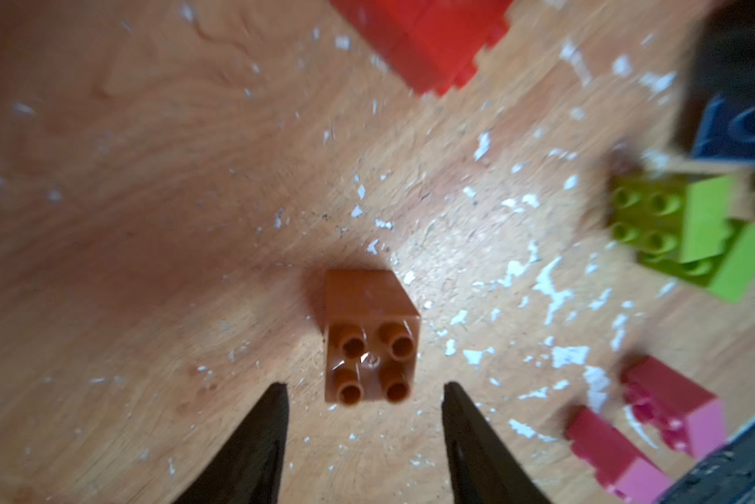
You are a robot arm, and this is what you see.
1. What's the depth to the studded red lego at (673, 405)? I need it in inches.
roughly 6.0 inches
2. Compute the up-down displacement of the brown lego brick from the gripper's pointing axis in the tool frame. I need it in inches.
up by 0.6 inches
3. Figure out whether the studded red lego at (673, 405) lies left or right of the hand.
right
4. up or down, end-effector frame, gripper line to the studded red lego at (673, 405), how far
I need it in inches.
down by 2.2 inches
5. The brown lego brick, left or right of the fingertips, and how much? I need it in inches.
right by 0.1 inches
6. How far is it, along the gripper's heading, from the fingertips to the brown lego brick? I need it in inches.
roughly 0.5 inches
